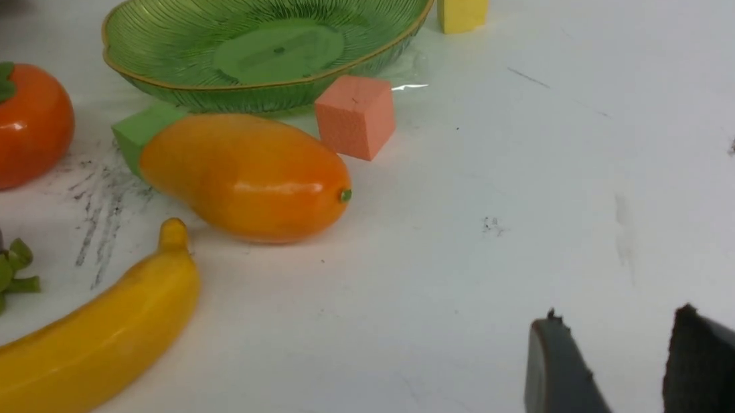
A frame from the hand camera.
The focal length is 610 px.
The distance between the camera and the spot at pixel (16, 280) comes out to 31 cm.
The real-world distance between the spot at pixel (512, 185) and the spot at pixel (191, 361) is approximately 19 cm.
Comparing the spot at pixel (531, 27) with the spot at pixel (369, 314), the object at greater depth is the spot at pixel (531, 27).
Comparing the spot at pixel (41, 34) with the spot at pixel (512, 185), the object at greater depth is the spot at pixel (41, 34).
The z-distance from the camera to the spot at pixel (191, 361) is 28 cm.
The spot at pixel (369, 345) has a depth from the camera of 27 cm.
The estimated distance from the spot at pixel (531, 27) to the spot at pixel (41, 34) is 44 cm.
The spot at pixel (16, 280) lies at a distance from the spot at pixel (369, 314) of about 18 cm.
